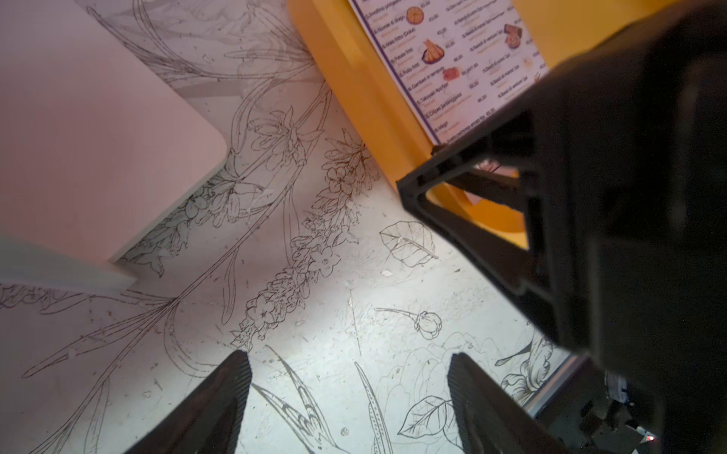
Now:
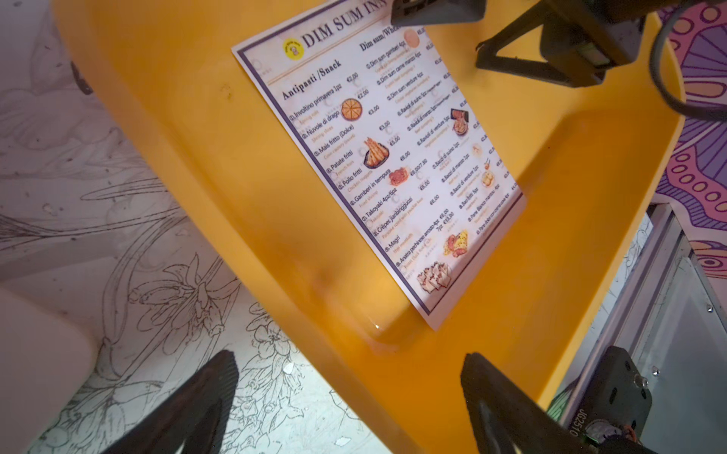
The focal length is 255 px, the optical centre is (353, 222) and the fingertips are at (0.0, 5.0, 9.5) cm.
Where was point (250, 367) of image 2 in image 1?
[322, 195]
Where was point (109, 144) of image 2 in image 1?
[242, 23]
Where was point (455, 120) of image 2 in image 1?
[508, 34]
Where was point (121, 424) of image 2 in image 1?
[237, 208]
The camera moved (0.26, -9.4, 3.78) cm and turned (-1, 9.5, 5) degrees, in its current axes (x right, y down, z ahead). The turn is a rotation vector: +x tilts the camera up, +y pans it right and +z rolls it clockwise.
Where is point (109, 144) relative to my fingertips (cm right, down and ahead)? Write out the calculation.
Match in image 1: (242, 23)
Lens distortion: small, but non-square pixels can throw off triangulation
Estimated depth ~ 13.0 cm
Right of the camera ~ -12.4 cm
Down from the camera ~ -3.7 cm
From the fingertips = (right, down, depth) - fingertips = (-12.4, -3.7, 13.0) - (0.0, 5.0, 9.5) = (-12.4, -8.7, 3.5) cm
Is that point where the fingertips would close? no
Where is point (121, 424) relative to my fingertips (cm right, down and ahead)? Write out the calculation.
Match in image 1: (237, 208)
Lens distortion: small
With the camera's turn undone = (237, 208) rotated by (1, -9.5, -5) degrees = (180, 215)
Shift in y = 215 - 424 = -209 px
Pixels from centre = 215 - 222 = -7 px
Depth = (focal length * move down - pixels from centre * move ahead) / shift = (255 * (-9.4) - (-7) * 3.78) / (-209) = (-2397 - (-26.46)) / (-209) = -2370.54 / (-209) = 11.3 cm
Right of the camera ~ -10.3 cm
Down from the camera ~ 8.4 cm
From the fingertips = (right, down, depth) - fingertips = (-10.3, 8.4, 11.3) - (0.0, 5.0, 9.5) = (-10.3, 3.4, 1.8) cm
Is that point where the fingertips would close? no
